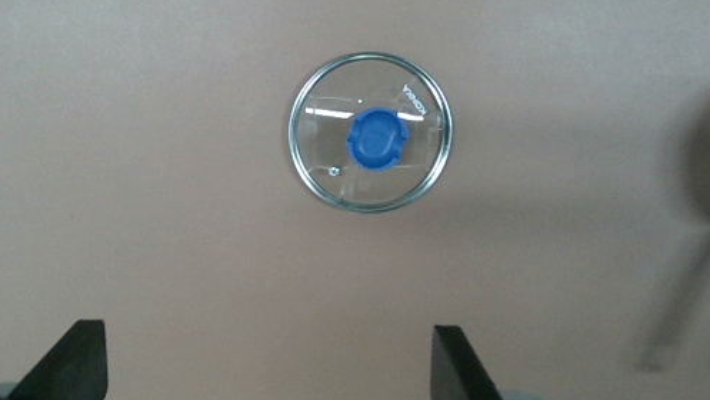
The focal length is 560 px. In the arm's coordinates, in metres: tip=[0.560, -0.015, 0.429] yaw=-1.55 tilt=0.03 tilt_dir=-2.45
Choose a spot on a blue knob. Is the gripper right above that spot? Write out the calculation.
Blue knob: at (377, 137)
Spot straight below the gripper: (288, 161)
Error right in the image ≈ 0.089 m
Error up in the image ≈ 0.028 m
Image right, in the arm's axes = (cos(yaw), sin(yaw)) = (cos(-1.55), sin(-1.55)) = (0.021, -1.000)
Image up, in the arm's axes = (-sin(yaw), cos(yaw)) = (1.000, 0.021)
Move = error right · image right + error up · image up = 0.089 · (0.021, -1.000) + 0.028 · (1.000, 0.021) = (0.030, -0.088) m
Target = tip + move = (0.560, -0.015) + (0.030, -0.088) = (0.590, -0.103) m
Length of the move = √(0.030² + (-0.088)²) = 0.093 m
Lined up (within 0.02 m)? 0.093 ≥ 0.02, so no
